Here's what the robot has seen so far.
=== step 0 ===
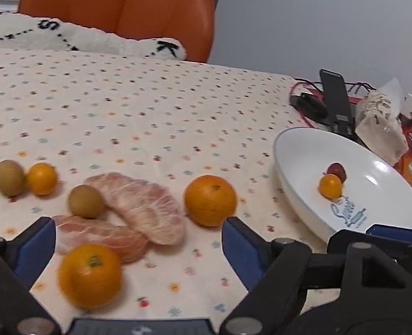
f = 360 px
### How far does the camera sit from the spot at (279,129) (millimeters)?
Approx. 478mm.

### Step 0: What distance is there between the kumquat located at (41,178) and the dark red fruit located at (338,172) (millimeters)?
Approx. 303mm.

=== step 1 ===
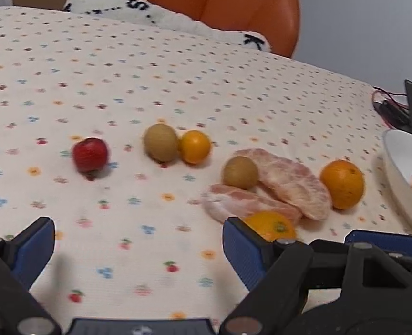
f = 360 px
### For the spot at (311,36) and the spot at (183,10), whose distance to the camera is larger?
The spot at (311,36).

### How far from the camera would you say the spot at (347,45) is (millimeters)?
Approx. 1348mm.

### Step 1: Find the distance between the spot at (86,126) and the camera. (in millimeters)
Approx. 259mm.

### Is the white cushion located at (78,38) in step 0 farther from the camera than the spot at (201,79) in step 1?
Yes.

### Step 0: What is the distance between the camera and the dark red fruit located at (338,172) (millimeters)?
Approx. 381mm.

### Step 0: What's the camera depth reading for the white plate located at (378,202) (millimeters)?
Approx. 391mm.

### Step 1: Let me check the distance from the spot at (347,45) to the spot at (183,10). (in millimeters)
Approx. 854mm.

